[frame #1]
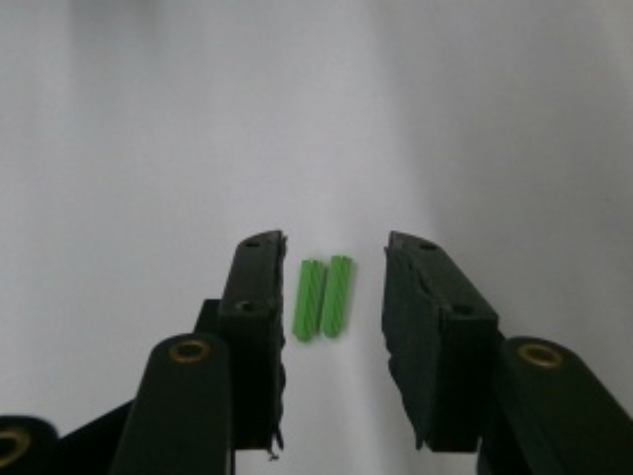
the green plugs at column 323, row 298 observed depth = 6.2 inches.
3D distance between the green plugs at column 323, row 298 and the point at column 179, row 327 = 1.9 inches.
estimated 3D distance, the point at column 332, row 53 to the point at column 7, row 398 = 6.5 inches.
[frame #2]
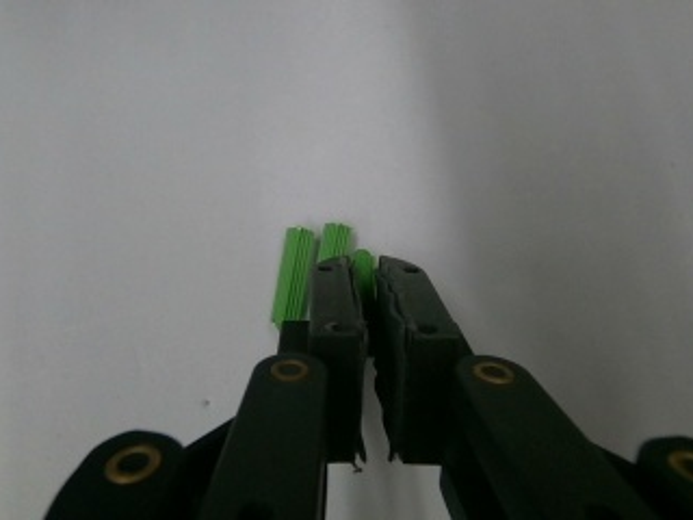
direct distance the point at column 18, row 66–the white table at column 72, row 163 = 1.5 inches.
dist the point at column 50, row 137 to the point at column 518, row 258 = 5.2 inches.
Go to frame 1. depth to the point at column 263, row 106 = 7.1 inches.
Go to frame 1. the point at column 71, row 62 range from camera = 7.6 inches.
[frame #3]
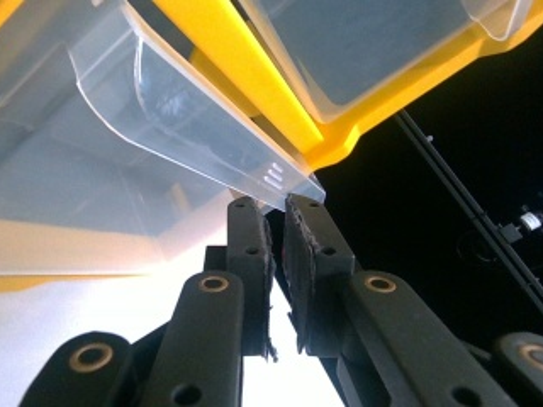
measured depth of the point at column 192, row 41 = 3.2 inches.
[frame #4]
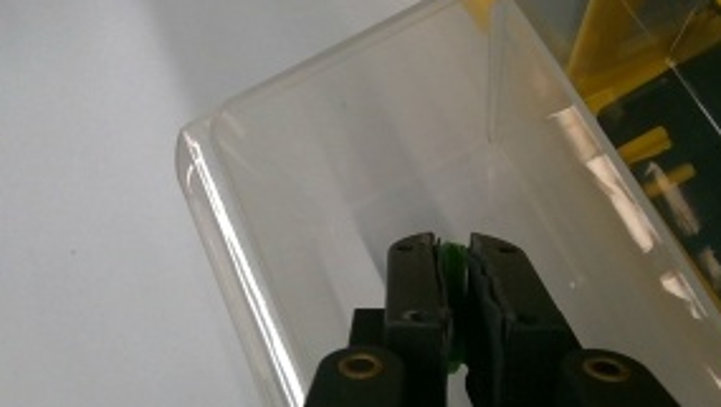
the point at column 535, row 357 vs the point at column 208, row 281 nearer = The point at column 535, row 357.
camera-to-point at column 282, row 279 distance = 8.4 inches.
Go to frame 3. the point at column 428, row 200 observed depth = 42.9 inches.
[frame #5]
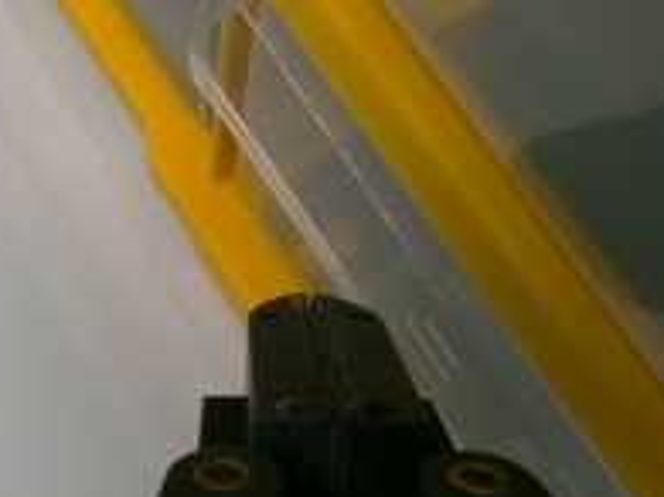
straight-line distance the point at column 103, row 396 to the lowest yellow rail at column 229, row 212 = 2.3 inches.
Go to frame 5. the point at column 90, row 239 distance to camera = 7.6 inches.
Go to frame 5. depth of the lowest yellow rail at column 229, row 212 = 7.2 inches.
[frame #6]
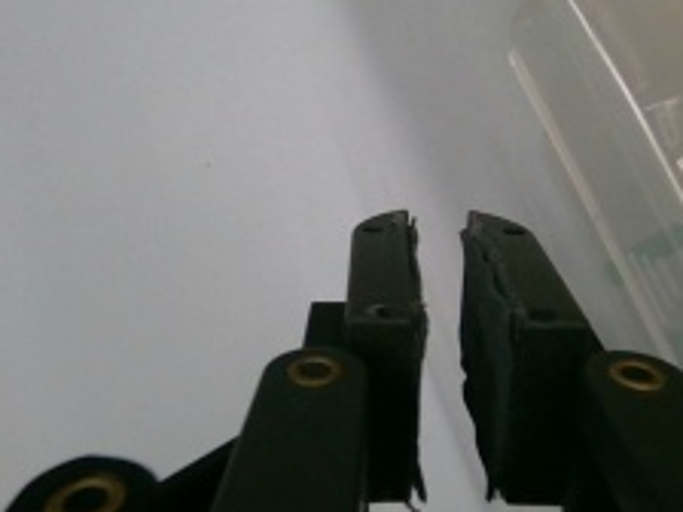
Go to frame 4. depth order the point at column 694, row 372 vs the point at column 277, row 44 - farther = The point at column 277, row 44.
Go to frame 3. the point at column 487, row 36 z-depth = 5.7 inches.
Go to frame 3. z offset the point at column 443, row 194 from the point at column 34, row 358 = 37.7 inches.
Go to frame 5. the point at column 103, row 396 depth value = 7.2 inches.
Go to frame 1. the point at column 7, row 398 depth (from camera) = 6.2 inches.
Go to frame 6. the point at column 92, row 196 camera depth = 9.3 inches.
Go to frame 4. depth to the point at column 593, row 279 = 7.4 inches.
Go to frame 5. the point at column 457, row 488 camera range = 2.8 inches.
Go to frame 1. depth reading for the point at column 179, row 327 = 6.3 inches.
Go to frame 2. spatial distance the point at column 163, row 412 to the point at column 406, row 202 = 3.1 inches.
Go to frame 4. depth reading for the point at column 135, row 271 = 8.9 inches.
